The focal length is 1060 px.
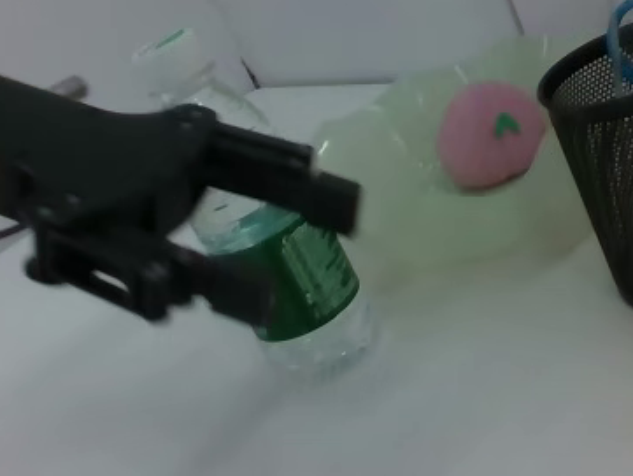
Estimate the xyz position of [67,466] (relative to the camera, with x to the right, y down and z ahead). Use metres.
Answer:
(-0.129, 0.119, 0.572)

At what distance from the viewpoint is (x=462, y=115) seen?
0.630 metres

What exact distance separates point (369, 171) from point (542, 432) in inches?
10.96

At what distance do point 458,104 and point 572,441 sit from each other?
28.1cm

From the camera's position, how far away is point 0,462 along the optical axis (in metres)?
0.611

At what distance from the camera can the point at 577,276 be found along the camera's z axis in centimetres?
50.3

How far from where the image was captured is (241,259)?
1.643ft

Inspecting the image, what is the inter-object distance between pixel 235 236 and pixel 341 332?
0.072m

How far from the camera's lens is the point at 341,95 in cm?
94.0

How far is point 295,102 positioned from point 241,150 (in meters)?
0.564

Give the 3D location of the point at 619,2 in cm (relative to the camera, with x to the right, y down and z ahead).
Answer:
(13.0, -10.1, 44.8)

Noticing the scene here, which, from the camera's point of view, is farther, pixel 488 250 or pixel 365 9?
pixel 365 9

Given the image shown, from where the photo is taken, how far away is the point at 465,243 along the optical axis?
1.897 feet

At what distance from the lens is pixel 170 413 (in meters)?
0.572

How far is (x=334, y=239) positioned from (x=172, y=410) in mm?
133

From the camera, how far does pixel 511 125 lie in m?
0.616

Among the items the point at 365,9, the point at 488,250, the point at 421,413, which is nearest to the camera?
the point at 421,413

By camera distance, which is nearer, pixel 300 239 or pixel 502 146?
pixel 300 239

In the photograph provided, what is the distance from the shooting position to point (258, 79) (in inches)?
42.90

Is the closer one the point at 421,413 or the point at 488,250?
the point at 421,413

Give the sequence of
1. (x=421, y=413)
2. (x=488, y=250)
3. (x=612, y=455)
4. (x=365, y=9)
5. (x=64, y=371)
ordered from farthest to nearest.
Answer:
1. (x=365, y=9)
2. (x=64, y=371)
3. (x=488, y=250)
4. (x=421, y=413)
5. (x=612, y=455)

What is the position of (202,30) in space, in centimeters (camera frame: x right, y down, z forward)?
(-11.2, -20.4, 106.1)

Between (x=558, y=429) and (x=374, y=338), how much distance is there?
0.145 metres
